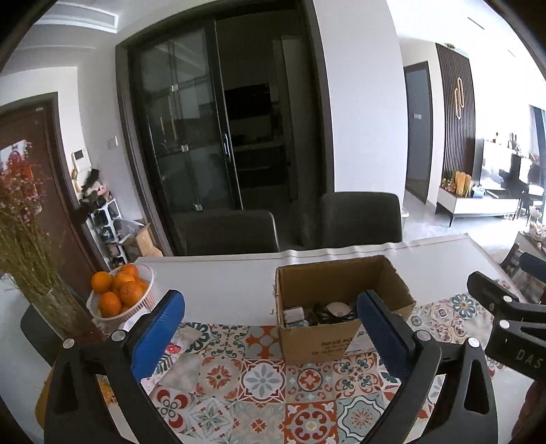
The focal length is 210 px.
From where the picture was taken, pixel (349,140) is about 127 centimetres away.
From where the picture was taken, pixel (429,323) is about 37 centimetres away.
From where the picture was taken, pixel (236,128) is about 303 centimetres away.
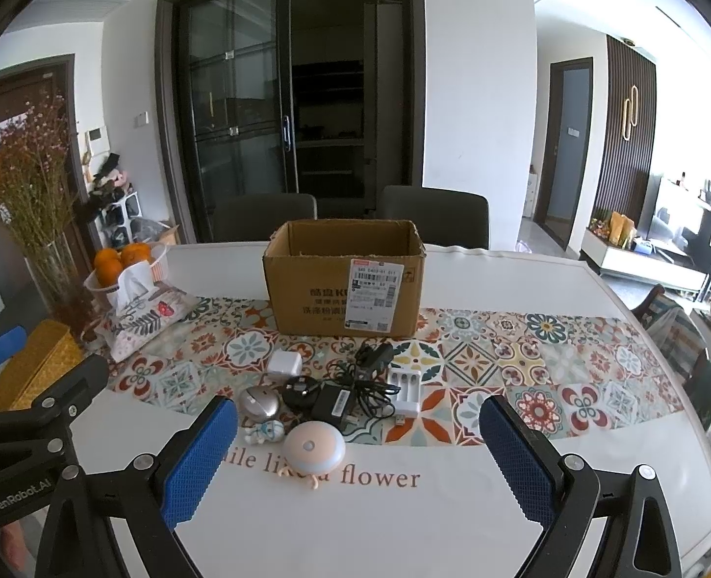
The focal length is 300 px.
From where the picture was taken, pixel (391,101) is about 150 centimetres away.
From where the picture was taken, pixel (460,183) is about 150 centimetres away.
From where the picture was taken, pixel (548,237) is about 297 centimetres away.
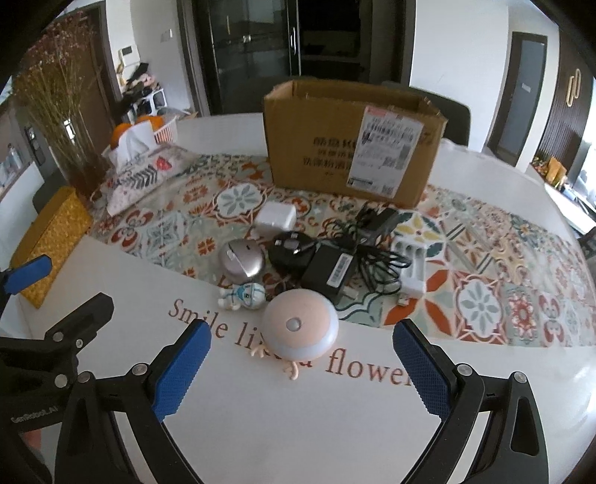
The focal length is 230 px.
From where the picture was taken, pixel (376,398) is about 18 centimetres away.
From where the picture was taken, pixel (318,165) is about 31 centimetres away.
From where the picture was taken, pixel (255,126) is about 57 centimetres away.
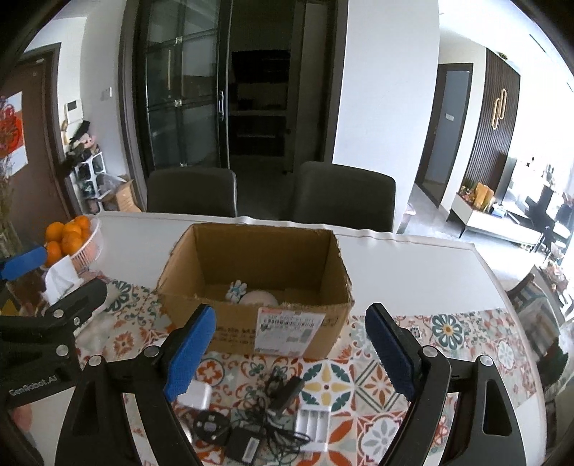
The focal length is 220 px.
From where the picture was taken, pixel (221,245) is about 36 centimetres away.
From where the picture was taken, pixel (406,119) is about 108 centimetres away.
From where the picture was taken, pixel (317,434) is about 23 centimetres away.
